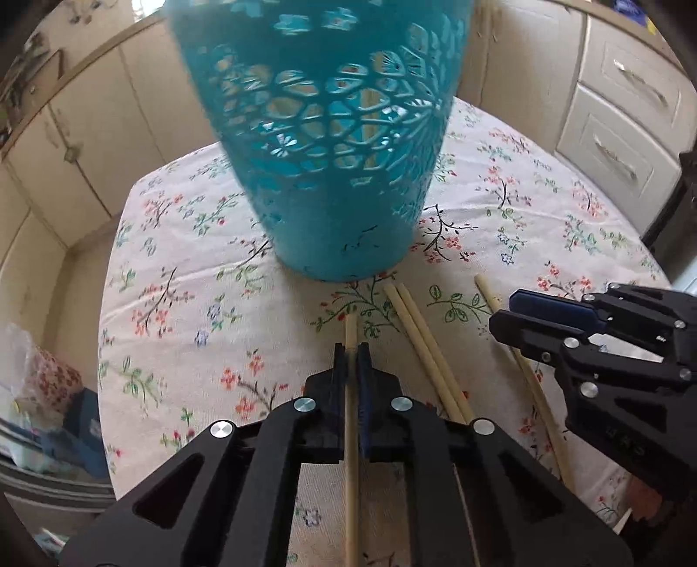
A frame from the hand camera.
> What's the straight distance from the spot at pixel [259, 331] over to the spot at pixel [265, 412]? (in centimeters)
4.5 cm
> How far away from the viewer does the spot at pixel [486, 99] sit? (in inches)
25.2 in
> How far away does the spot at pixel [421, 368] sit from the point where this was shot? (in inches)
4.9 in
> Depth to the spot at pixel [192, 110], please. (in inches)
27.2 in
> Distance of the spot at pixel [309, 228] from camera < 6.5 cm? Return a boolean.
false
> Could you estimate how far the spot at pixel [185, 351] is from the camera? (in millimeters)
134 mm
